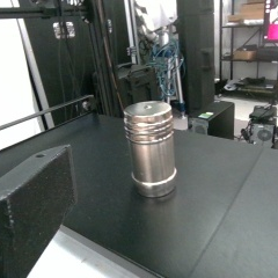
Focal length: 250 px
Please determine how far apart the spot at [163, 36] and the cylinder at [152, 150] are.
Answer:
about 231.6 cm
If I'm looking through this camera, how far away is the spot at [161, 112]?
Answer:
about 20.1 cm
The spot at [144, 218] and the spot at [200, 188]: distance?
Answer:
about 6.2 cm
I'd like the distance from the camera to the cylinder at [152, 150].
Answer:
about 20.9 cm
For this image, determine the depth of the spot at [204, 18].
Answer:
about 216.3 cm
